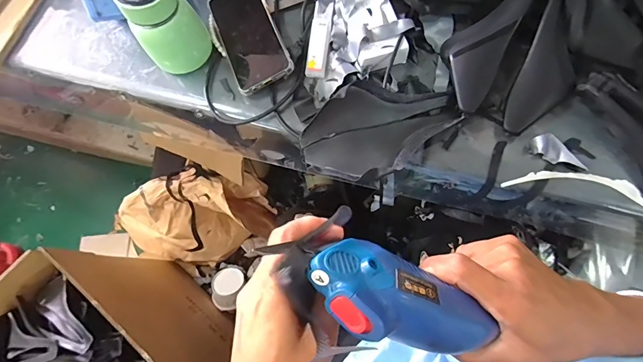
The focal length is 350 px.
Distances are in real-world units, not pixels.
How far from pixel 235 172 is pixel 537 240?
870 millimetres

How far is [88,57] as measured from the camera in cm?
51.4

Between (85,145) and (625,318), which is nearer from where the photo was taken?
(625,318)

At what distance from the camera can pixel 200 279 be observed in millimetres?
1226

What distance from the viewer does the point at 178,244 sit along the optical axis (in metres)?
1.137

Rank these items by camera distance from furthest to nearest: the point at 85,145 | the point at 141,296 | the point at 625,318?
the point at 85,145, the point at 141,296, the point at 625,318

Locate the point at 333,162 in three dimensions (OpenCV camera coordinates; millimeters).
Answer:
(14, -22, 399)

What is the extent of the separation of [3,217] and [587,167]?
1.802m

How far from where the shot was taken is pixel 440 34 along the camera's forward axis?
1.528 ft

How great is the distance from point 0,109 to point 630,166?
5.701 feet

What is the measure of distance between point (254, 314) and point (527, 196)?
0.366 m

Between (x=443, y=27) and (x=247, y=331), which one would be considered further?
(x=443, y=27)

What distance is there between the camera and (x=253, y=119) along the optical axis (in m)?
0.455

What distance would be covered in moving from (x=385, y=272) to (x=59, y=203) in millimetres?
1589

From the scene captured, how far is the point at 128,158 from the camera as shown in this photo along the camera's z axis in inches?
50.85

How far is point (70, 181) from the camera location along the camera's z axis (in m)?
1.423

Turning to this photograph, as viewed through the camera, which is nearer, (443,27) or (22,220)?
(443,27)

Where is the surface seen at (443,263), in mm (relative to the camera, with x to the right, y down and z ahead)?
(78, 52, 226)

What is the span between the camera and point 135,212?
109.2 cm

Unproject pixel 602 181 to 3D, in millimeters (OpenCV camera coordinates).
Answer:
(328, 1, 402)

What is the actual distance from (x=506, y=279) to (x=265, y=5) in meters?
0.439

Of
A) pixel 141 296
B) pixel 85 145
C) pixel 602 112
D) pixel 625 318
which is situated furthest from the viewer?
pixel 85 145

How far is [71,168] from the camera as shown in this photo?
142.4 cm
